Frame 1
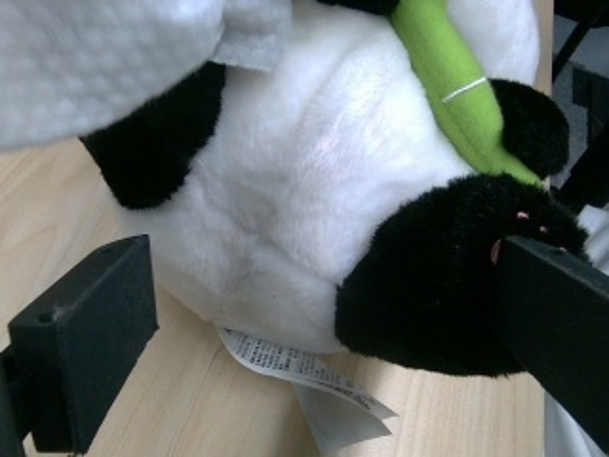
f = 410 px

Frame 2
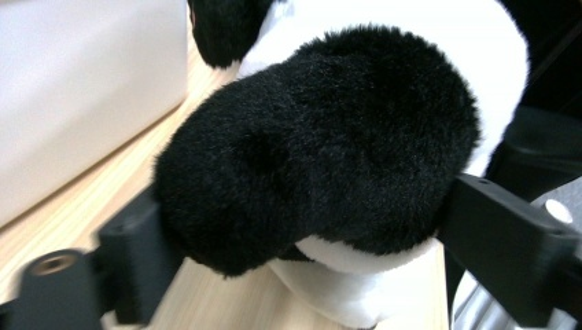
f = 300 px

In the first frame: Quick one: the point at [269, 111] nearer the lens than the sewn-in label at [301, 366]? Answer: Yep.
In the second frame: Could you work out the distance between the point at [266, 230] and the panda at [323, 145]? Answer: About 2.3 cm.
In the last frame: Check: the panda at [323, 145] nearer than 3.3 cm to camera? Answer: Nope.
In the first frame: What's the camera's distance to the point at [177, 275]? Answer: Somewhere near 12.1 cm.
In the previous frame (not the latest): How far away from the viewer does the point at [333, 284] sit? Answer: About 11.0 cm from the camera.
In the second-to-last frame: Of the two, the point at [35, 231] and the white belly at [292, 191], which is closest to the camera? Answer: The white belly at [292, 191].
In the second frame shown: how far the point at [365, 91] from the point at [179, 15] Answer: Close to 23.3 cm.
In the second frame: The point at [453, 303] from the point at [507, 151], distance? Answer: approx 19.0 cm
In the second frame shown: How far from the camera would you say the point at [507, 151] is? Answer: Its depth is about 35.4 cm.
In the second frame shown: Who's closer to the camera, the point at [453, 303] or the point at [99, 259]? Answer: The point at [99, 259] is closer to the camera.
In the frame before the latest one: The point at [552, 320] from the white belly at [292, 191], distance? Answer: approx 6.0 cm
